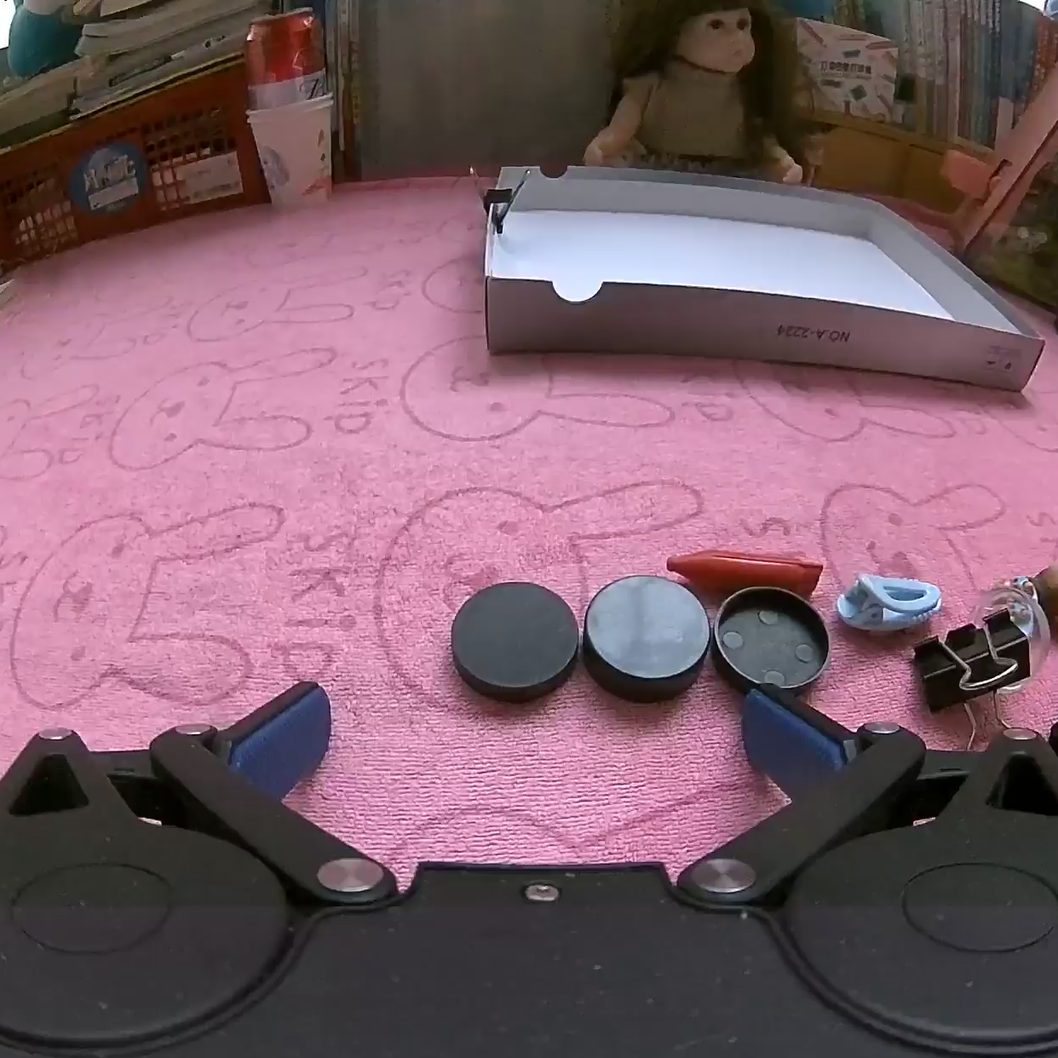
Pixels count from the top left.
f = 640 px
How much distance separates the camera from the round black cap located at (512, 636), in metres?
~0.164 m
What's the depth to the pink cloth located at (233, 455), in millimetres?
~226 mm
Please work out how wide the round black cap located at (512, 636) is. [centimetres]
~3.3 cm
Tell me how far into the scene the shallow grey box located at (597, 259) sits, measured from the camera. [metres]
~0.352 m
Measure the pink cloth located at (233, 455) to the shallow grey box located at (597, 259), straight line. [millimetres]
~238 mm
